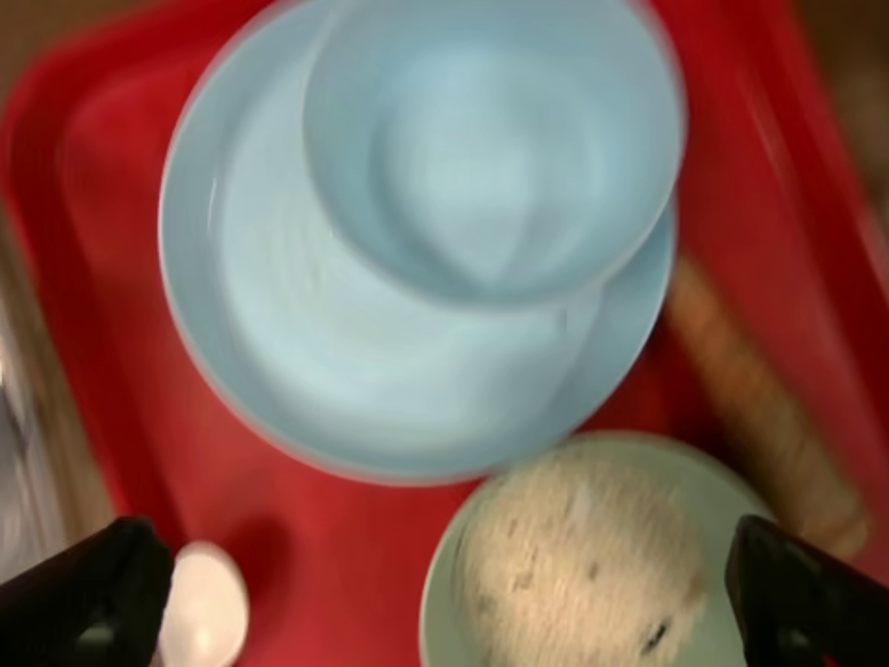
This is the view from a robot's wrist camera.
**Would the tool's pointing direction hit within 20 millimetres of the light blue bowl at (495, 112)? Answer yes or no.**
No

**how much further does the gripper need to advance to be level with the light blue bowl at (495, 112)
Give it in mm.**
174

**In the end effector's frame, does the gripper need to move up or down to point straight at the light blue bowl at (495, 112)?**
up

